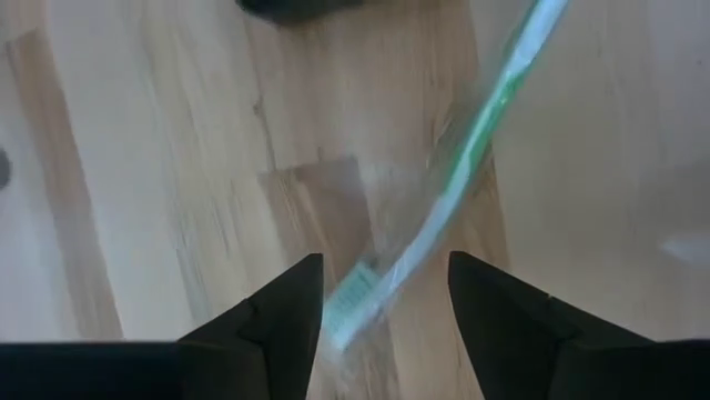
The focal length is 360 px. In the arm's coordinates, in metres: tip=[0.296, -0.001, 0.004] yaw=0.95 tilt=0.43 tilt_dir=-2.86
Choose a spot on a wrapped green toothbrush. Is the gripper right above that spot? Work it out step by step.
Wrapped green toothbrush: pixel (444, 189)
Going straight down, the gripper lands at: (400, 256)
Gap right in the picture ≈ 0.015 m
Gap up in the picture ≈ 0.023 m
Picture right, in the arm's axes = (cos(yaw), sin(yaw)) = (cos(0.95), sin(0.95)) = (0.582, 0.813)
Picture up, in the arm's axes = (-sin(yaw), cos(yaw)) = (-0.813, 0.582)
Move = gap right × picture right + gap up × picture up = 0.015 × (0.582, 0.813) + 0.023 × (-0.813, 0.582) = (-0.010, 0.026) m
Target = tip + move = (0.296, -0.001) + (-0.010, 0.026) = (0.286, 0.025) m
Length of the move = √((-0.010)² + 0.026²) = 0.028 m
Lined up (within 0.02 m)? 0.028 ≥ 0.02, so no
